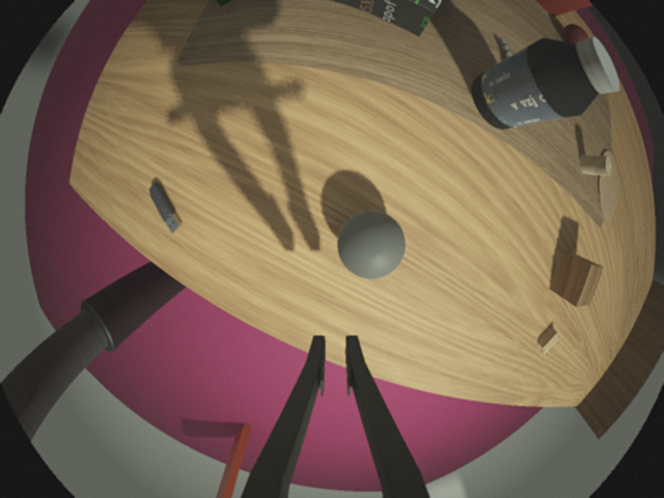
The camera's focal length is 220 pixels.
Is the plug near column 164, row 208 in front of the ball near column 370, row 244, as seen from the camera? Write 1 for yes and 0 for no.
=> 0
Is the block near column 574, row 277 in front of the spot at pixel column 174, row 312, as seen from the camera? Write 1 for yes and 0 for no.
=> 1
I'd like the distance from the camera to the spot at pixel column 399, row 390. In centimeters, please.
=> 132.8 cm
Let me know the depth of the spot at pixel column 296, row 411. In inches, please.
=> 2.7 in
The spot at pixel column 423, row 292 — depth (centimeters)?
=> 17.0 cm
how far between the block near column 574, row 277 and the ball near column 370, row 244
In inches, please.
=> 9.6 in
